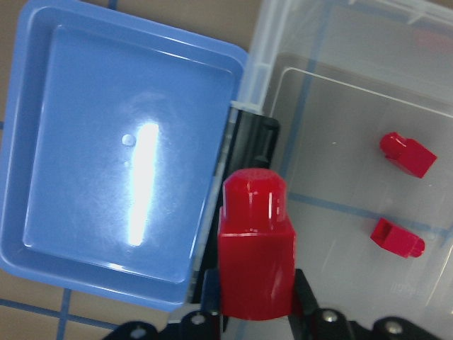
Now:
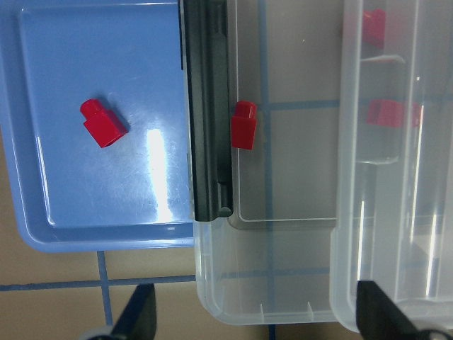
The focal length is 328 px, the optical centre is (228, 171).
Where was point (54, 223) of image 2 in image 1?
[29, 245]
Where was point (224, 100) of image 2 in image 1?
hidden
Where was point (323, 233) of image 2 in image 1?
hidden
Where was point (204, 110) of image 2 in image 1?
hidden
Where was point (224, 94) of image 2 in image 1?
hidden
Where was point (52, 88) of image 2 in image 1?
[68, 112]
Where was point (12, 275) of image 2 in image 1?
out of view
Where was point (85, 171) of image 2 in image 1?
[77, 202]
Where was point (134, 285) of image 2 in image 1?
[92, 326]
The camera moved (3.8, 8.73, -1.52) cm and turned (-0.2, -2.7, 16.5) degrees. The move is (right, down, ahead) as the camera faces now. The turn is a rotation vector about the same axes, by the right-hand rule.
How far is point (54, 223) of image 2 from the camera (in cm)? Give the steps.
Same point in image 1: (29, 245)
Lens distortion: small
Without the rotation = (29, 245) rotated by (0.2, 2.7, -16.5) degrees = (78, 292)
Disparity in y = 292 − 223 = 69 px
Pixels from centre = 292 − 171 = 121 px
Depth = (focal length × move down − pixels from centre × move ahead) / disparity = (328 × 8.73 − 121 × (-1.52)) / 69 = (2863.44 − (-183.92)) / 69 = 3047.36 / 69 = 44.2 cm
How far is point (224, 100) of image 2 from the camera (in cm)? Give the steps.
Same point in image 1: hidden, so can't triangulate
Estimated depth ≈ 25.7 cm
